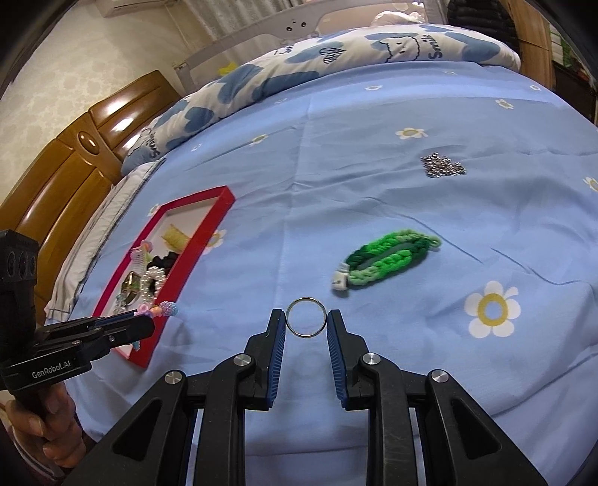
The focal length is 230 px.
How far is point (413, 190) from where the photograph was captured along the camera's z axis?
21.3 cm

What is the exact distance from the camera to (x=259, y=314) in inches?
7.78

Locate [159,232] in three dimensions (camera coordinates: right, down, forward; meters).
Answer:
(-0.290, -0.048, 0.397)

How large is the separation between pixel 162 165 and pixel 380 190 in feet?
2.937

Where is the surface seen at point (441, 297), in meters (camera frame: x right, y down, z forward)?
(0.101, 0.030, 0.146)

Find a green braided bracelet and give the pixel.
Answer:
(385, 260)

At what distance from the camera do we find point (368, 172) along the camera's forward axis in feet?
0.889

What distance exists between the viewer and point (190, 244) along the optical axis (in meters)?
0.270

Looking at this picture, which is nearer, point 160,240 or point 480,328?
point 480,328

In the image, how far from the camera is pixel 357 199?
0.798 ft

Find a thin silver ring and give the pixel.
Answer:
(305, 318)

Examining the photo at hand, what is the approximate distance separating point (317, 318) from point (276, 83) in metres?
0.867

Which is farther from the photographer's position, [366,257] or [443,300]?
[366,257]

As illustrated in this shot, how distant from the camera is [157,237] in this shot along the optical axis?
0.388 m

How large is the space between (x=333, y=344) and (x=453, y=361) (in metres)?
0.089

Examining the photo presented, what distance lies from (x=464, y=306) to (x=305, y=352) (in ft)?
0.400

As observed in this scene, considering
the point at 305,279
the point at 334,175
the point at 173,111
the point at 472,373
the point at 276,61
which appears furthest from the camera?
the point at 173,111

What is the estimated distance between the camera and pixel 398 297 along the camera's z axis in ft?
0.529

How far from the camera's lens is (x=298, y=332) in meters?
0.174
